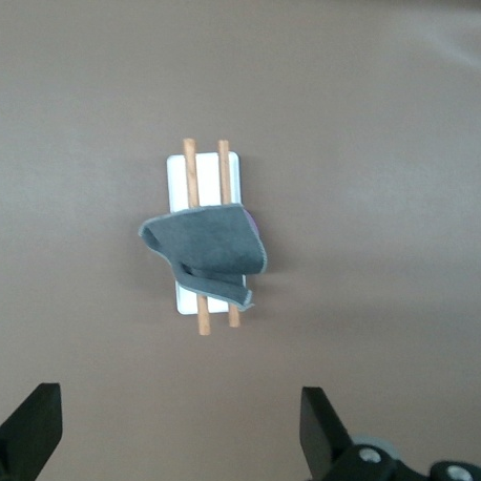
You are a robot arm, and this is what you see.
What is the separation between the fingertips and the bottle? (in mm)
Not found

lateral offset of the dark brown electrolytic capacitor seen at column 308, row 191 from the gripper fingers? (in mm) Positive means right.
Not found

Project the fingertip-to-towel vector onto the approach axis: how long is it? (in mm)
339

